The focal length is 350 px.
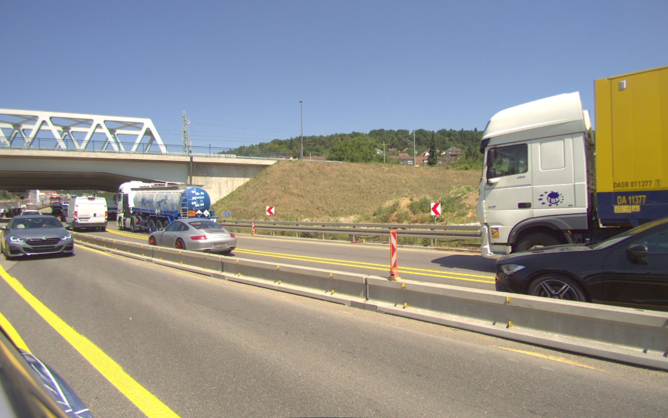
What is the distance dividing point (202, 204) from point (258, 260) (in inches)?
399

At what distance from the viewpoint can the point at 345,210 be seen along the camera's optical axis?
36505mm

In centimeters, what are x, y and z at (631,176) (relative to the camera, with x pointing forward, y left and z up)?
(660, -575, 59)

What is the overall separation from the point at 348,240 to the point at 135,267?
10780 mm

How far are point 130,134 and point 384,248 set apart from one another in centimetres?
6540

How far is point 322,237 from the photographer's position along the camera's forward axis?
1798 cm

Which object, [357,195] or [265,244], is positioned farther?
[357,195]

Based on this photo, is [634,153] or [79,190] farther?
[79,190]

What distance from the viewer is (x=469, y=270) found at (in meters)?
8.78

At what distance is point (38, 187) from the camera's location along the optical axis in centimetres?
6463

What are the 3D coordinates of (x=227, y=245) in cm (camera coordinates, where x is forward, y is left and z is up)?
(1079, 316, -112)

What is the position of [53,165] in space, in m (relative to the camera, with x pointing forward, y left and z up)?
(38.70, 30.67, 4.52)

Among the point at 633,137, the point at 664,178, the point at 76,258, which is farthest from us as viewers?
the point at 76,258

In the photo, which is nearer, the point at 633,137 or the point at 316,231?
the point at 633,137

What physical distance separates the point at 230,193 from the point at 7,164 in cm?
2318

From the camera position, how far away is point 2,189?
214 ft

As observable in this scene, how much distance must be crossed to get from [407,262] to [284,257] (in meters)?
4.15

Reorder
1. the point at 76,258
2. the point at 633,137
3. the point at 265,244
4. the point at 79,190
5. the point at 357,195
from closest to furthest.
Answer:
1. the point at 633,137
2. the point at 76,258
3. the point at 265,244
4. the point at 357,195
5. the point at 79,190

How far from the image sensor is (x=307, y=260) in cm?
1095

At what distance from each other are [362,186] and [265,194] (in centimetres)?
1226

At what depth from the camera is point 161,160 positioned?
41.3 metres

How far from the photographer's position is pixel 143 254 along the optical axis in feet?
36.2

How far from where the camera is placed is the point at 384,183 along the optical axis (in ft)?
146
